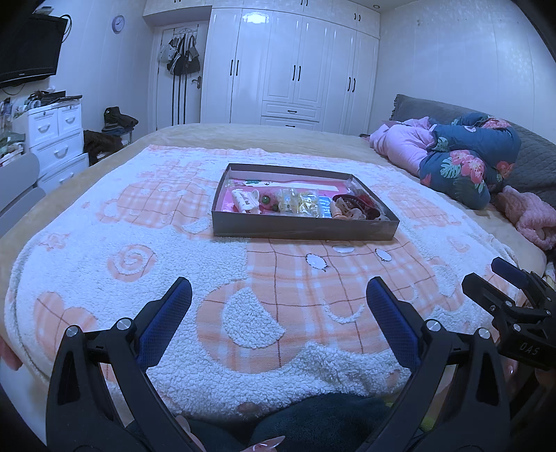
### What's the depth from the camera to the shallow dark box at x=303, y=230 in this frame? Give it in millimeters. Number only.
303

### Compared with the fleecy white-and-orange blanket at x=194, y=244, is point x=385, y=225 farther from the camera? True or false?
True

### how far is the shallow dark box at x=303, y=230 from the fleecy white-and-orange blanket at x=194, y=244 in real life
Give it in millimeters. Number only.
151

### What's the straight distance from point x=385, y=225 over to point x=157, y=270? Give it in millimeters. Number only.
333

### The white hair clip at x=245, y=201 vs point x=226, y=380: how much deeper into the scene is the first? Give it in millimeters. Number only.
207

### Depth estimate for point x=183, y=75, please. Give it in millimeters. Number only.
2424

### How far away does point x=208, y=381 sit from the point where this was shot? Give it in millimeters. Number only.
127

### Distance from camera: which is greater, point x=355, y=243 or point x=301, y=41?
point x=301, y=41

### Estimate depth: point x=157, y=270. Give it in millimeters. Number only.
213

